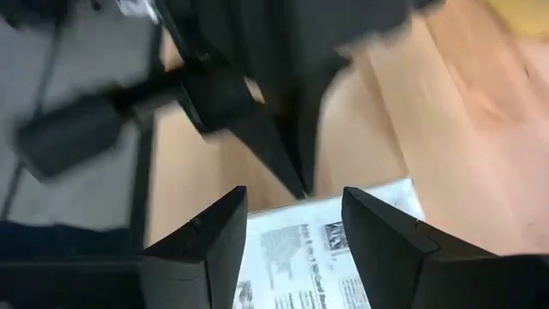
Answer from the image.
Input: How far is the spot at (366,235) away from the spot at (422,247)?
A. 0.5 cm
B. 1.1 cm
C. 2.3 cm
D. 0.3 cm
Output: C. 2.3 cm
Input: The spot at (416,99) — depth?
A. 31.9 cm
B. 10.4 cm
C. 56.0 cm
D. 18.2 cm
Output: D. 18.2 cm
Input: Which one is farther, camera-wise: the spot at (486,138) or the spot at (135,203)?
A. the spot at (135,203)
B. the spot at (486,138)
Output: A. the spot at (135,203)
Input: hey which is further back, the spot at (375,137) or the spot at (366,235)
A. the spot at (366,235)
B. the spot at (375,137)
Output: B. the spot at (375,137)
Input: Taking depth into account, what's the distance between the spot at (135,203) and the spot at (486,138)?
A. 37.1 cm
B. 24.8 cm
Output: B. 24.8 cm
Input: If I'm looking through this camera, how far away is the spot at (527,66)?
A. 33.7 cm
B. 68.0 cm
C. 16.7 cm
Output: C. 16.7 cm
